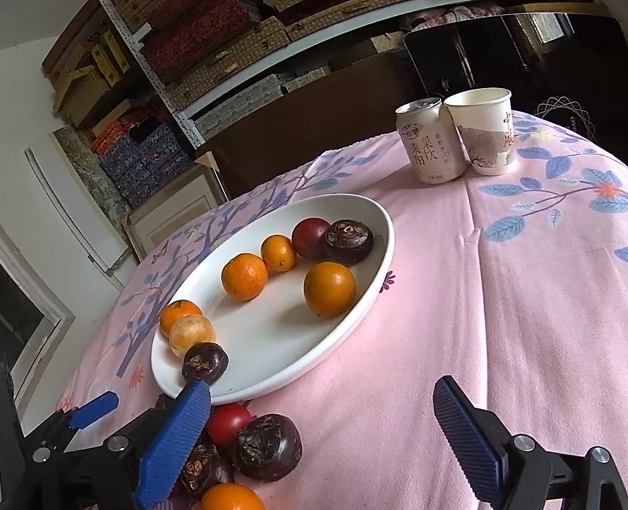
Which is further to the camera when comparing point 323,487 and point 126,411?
point 126,411

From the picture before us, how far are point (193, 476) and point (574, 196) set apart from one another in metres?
0.36

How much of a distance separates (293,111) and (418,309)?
1.05 meters

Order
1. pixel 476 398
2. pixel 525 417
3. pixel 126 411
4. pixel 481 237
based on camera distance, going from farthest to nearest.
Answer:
1. pixel 126 411
2. pixel 481 237
3. pixel 476 398
4. pixel 525 417

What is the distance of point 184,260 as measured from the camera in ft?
1.67

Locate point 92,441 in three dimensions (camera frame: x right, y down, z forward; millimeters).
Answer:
(-276, 213, 249)

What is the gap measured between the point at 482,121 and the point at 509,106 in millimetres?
37

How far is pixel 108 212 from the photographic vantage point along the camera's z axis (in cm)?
137.0

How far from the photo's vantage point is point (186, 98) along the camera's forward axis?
3.503 feet

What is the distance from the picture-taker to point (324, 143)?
1104 millimetres

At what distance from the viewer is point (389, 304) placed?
217 mm

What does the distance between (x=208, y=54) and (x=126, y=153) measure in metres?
0.71

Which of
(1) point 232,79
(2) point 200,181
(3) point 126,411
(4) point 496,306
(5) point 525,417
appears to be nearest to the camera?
(5) point 525,417

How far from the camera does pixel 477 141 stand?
263mm

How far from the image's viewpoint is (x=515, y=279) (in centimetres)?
17.2

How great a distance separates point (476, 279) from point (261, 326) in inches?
7.06

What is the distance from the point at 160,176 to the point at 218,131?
16.63 inches

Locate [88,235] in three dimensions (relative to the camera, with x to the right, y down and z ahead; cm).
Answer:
(-112.4, -14.0, 123.6)

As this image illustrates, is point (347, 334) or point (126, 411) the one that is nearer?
point (347, 334)

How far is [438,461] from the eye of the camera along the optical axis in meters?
0.12

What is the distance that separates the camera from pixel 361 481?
0.12 metres

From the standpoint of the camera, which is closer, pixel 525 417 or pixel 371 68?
pixel 525 417

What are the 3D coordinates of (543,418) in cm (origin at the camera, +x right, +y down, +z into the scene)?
(11.1, 7.4, 10.1)
